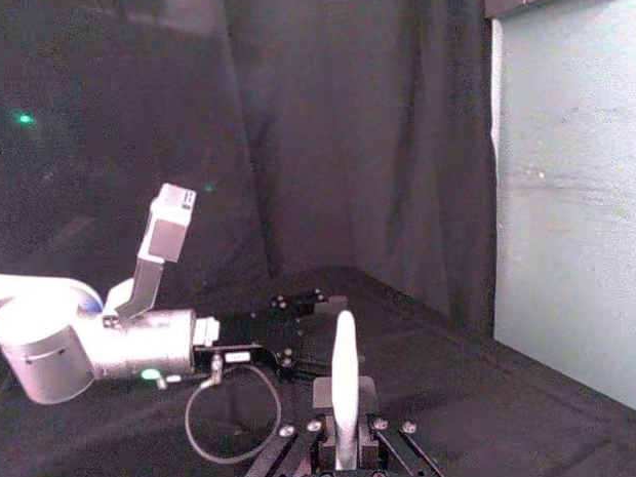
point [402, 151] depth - 83.9 centimeters.
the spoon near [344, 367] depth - 14.2 centimeters.
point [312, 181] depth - 82.9 centimeters.
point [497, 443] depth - 37.9 centimeters.
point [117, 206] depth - 71.2 centimeters.
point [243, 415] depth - 43.2 centimeters.
